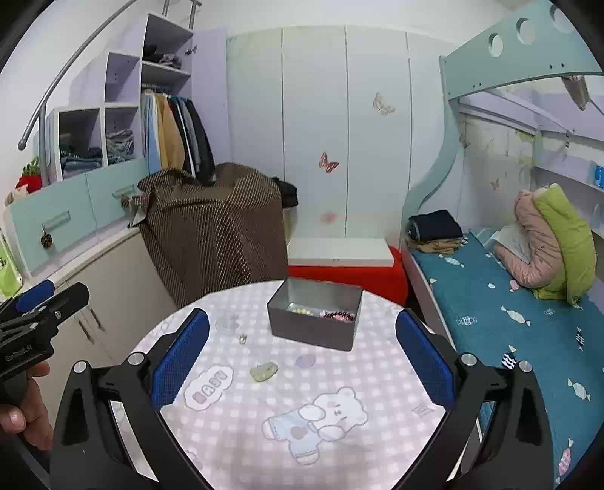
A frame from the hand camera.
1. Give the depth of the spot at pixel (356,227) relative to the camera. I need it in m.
Approx. 1.508 m
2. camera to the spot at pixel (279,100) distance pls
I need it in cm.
Approx. 122.7 cm
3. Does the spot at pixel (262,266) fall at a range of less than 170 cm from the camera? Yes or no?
Yes
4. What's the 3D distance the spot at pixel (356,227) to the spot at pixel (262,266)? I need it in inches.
Approx. 30.0 in
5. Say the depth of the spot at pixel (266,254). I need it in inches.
Approx. 41.0 in
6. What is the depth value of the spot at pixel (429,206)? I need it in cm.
Approx. 134.5 cm
